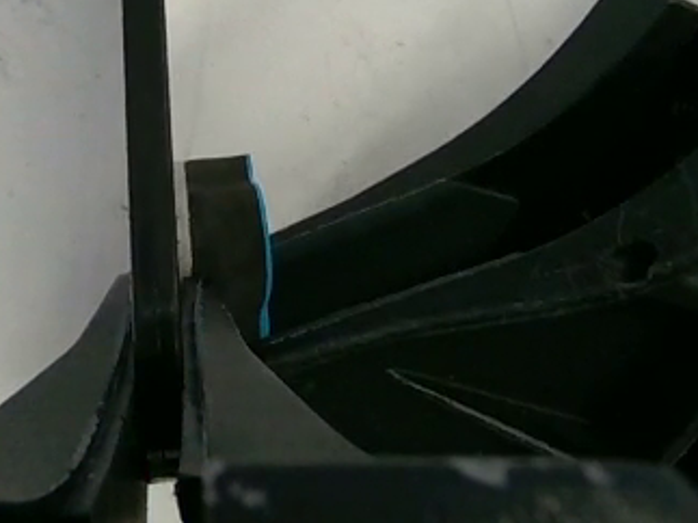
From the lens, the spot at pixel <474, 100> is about 43.1 centimetres away.
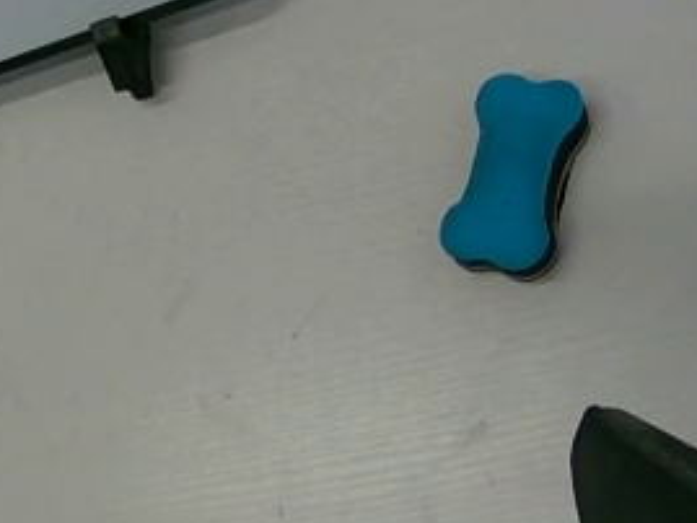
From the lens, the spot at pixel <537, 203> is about 36.2 centimetres away.
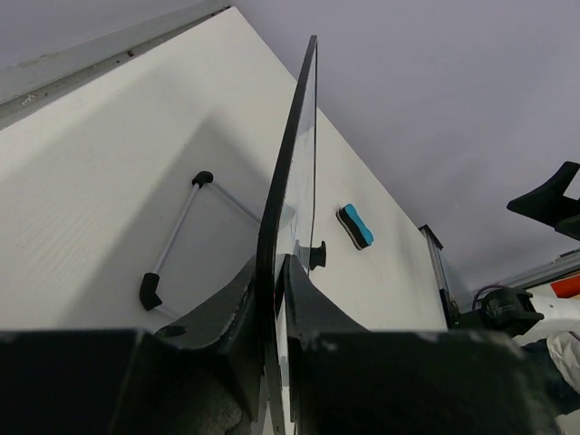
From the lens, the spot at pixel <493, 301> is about 69.3 centimetres away.
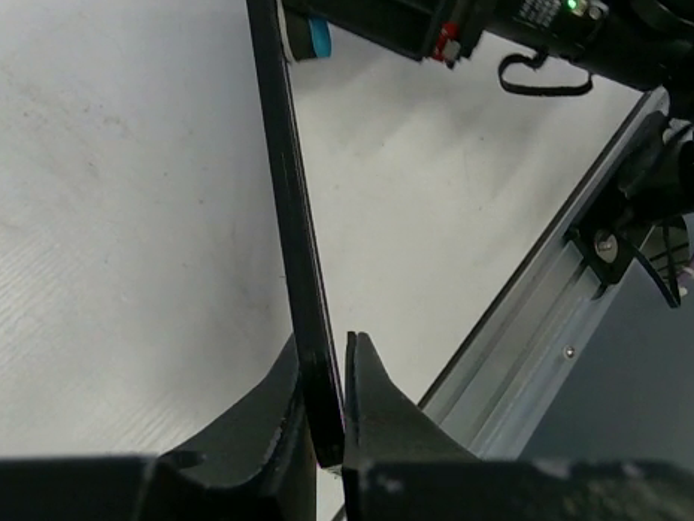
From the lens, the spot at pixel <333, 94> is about 40.3 centimetres away.
